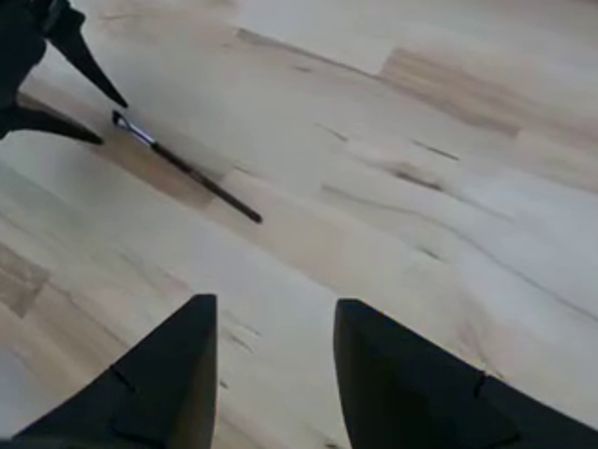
Measured left/right from the fingertips, the brush seen at (183, 168) sits 36 mm to the left.
Depth-wise, along the approach, the brush seen at (183, 168) lies in front of the fingers by 312 mm.
